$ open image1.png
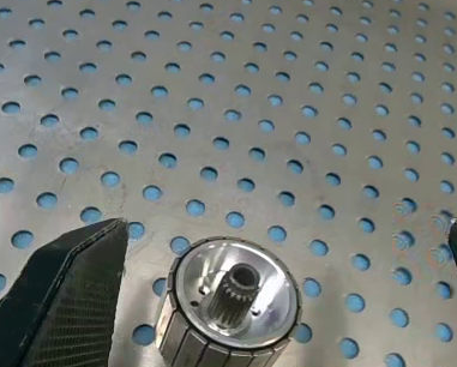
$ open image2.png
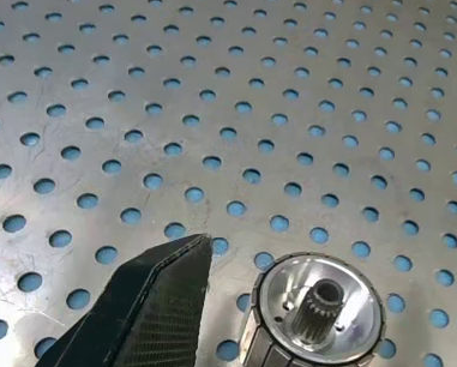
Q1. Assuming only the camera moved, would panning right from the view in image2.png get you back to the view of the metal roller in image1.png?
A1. yes

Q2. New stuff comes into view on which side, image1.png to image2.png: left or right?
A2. left

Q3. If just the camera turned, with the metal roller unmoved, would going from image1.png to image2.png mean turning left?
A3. yes

